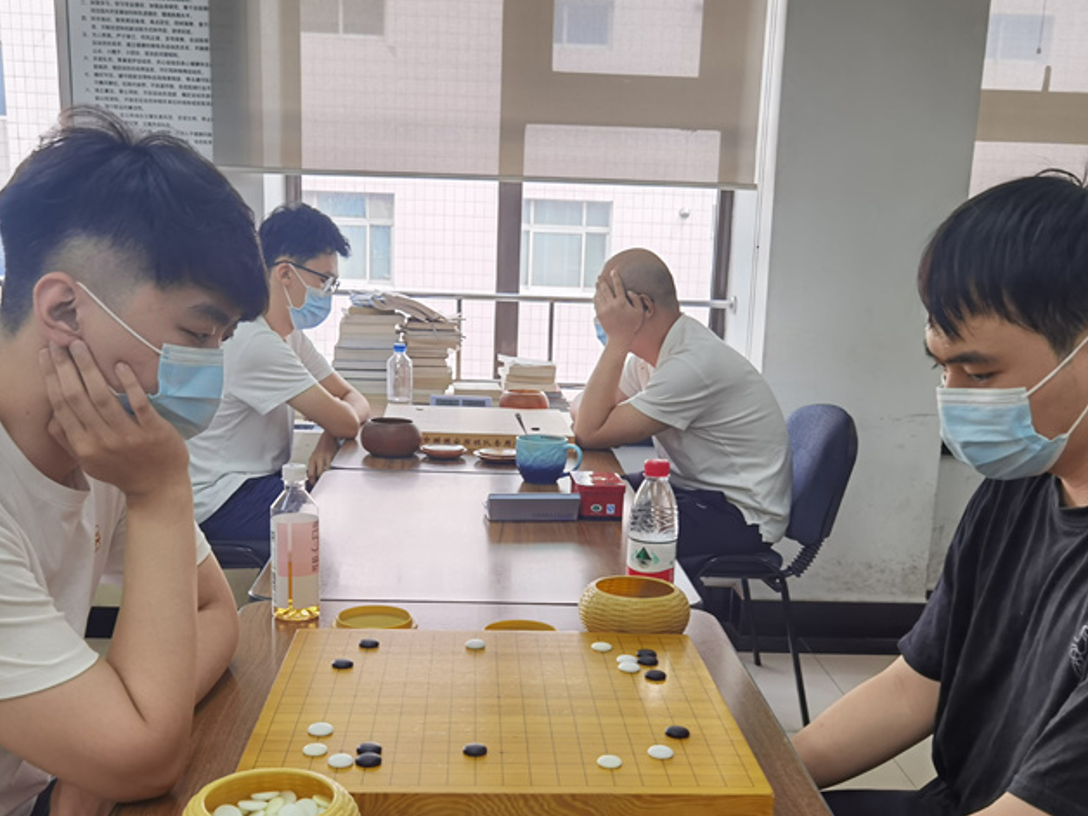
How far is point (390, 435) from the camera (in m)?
2.721
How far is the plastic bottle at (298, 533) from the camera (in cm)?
158.3
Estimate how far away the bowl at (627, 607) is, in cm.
149.0
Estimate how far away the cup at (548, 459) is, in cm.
251.1
